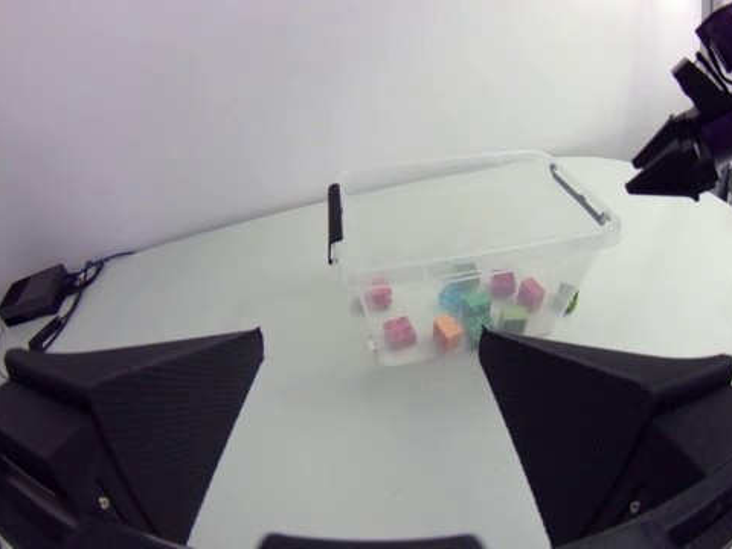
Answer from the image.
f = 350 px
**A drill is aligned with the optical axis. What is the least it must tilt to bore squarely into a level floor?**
48 deg

